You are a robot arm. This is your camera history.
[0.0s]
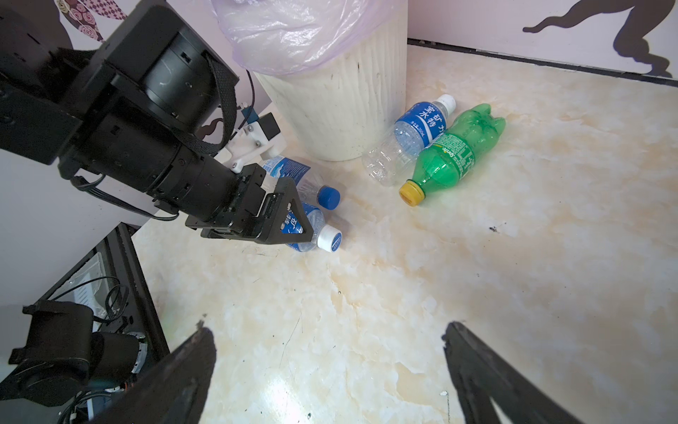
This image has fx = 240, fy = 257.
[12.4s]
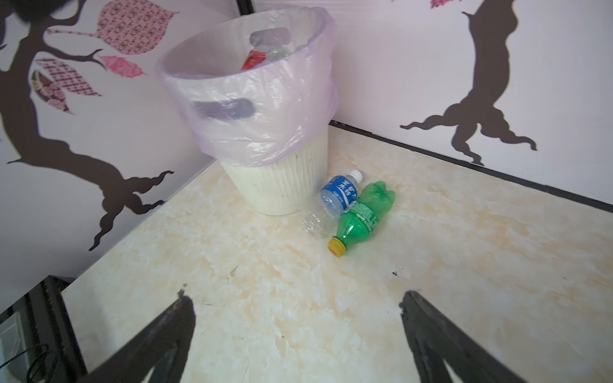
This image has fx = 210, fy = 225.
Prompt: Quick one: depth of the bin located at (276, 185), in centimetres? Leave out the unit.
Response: 39.5

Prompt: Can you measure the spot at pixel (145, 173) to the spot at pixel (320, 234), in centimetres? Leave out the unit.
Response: 48.1

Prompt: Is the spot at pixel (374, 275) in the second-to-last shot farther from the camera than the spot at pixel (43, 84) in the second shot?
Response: No

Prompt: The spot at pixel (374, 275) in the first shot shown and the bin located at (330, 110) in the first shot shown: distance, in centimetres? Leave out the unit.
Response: 21.8

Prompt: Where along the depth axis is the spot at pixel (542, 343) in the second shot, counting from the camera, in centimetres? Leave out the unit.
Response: 28.3

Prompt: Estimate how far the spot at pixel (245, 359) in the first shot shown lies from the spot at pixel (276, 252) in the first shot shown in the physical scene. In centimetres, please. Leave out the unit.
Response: 13.8

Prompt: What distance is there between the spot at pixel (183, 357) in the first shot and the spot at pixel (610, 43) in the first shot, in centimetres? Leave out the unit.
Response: 60.7

